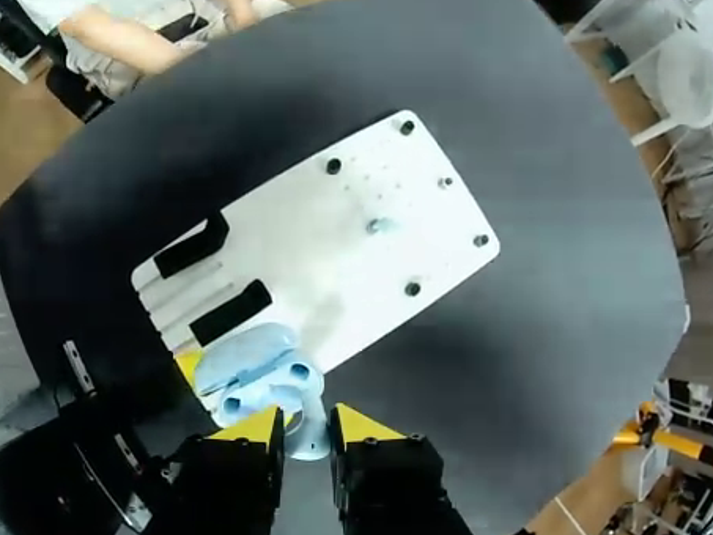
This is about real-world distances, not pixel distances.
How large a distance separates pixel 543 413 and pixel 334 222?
0.30 m

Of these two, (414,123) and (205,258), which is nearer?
(205,258)

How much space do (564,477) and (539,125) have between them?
43.3 cm

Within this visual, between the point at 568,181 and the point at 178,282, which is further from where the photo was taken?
the point at 568,181

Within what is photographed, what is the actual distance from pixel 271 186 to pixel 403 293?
0.14 metres

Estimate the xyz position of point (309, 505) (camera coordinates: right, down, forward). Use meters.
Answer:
(-0.038, 0.221, 0.250)

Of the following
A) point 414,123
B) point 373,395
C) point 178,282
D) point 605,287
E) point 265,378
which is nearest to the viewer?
point 265,378

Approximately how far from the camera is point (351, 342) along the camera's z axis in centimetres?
26.4

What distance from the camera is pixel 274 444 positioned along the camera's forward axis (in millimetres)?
86

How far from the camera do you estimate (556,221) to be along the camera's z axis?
12.52 inches

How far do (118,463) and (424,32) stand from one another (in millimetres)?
478

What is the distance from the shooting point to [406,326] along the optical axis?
279mm

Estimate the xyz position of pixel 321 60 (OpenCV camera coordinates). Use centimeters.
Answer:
(-2.9, -21.3, 29.3)

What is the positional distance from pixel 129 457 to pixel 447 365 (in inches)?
10.07

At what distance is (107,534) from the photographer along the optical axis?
0.09 m

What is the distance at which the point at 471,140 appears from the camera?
30.8 cm

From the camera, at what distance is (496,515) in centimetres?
28.1

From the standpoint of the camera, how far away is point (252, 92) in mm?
278

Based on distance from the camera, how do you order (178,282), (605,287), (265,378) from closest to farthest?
(265,378)
(178,282)
(605,287)

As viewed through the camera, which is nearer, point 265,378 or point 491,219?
point 265,378

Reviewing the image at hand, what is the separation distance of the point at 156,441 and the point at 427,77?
1.473 feet

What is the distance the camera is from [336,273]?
0.27 metres

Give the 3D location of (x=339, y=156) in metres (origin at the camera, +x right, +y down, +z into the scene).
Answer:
(-0.013, -0.096, 0.277)
